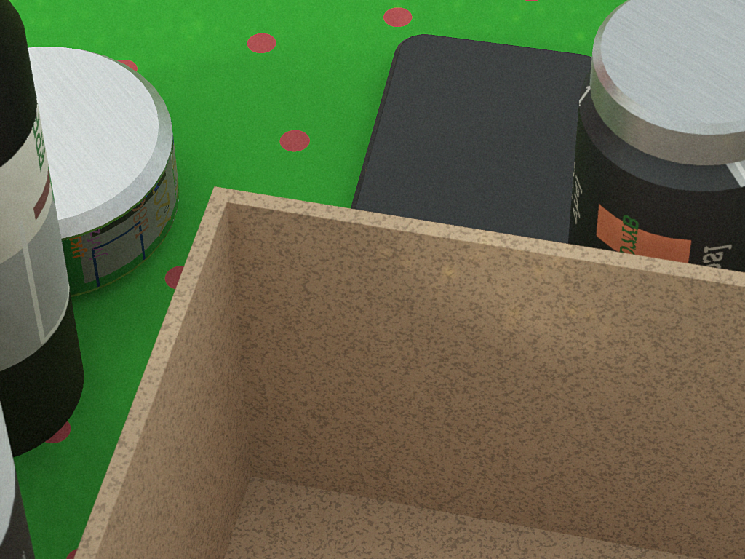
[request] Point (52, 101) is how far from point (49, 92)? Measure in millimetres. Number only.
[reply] 4
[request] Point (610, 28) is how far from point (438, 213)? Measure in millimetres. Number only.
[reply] 145
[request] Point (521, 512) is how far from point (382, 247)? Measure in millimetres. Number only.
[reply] 110
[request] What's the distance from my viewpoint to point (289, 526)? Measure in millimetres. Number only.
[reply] 654
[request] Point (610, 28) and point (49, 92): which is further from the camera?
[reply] point (49, 92)
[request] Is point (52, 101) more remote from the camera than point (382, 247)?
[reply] yep
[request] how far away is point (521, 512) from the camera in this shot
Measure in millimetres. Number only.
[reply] 648
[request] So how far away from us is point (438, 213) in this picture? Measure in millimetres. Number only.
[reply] 725
